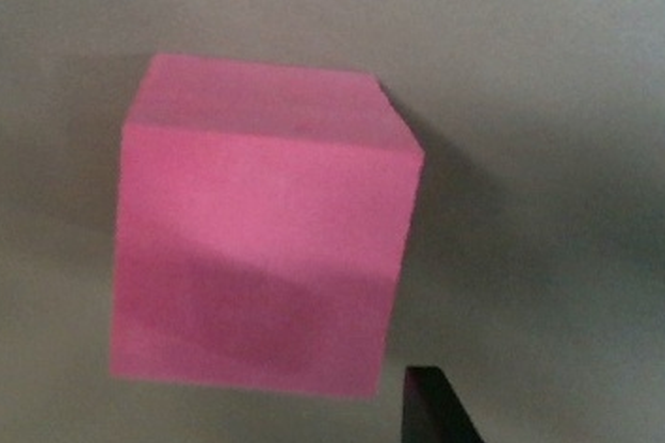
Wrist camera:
1. Would you need to slide right to line up with the pink block at (270,176)? Reply YES or NO.
YES
2. What up/down adjustment of the end effector, in its own frame, centers it on the pink block at (270,176)?
0.054 metres up
3. Looking at this photo, what's the depth of the pink block at (270,176)?
0.142 metres
